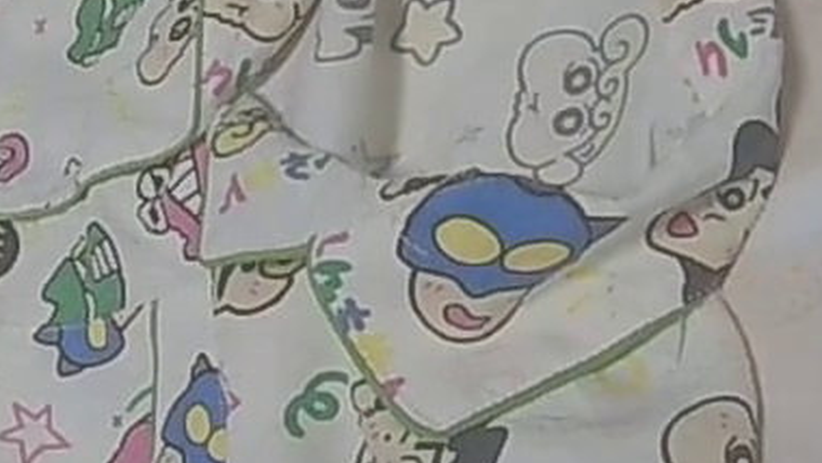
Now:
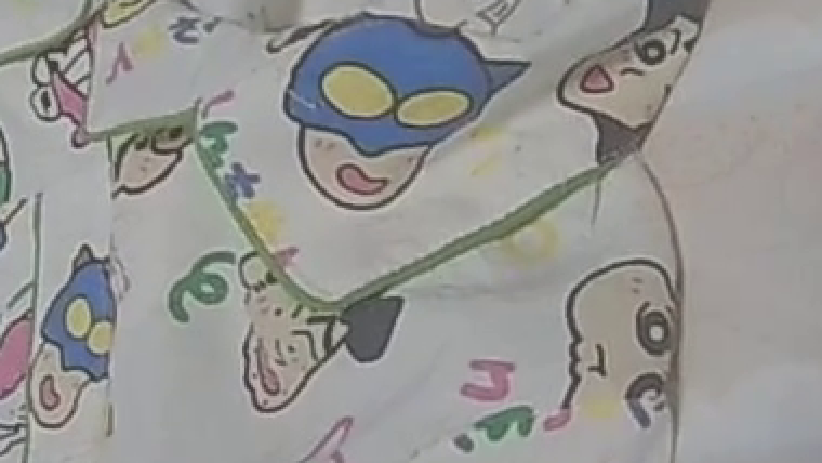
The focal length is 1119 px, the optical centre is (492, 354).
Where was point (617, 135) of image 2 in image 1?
[700, 276]
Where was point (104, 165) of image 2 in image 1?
[211, 281]
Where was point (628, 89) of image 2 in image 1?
[710, 234]
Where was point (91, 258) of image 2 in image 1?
[207, 367]
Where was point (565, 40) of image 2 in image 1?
[657, 194]
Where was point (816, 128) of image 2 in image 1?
out of view
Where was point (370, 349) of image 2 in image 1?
out of view
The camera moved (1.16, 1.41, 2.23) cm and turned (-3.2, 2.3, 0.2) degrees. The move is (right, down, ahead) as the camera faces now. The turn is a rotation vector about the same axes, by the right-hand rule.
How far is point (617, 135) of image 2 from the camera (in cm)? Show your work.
Match in image 1: (700, 276)
Lens distortion: small
Corrected for the turn = (700, 276) rotated by (3.2, -2.3, -0.2) degrees = (654, 213)
Shift in y = 213 - 135 = 78 px
Pixels from centre = 213 - 354 = -141 px
Depth = (focal length × move down - pixels from centre × move ahead) / shift = (1119 × 1.41 - (-141) × 2.23) / 78 = (1577.79 - (-314.43)) / 78 = 1892.22 / 78 = 24.3 cm
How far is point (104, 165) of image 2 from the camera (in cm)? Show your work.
Match in image 1: (211, 281)
Lens distortion: too large to triangulate
Depth by eye ≈ 32.0 cm
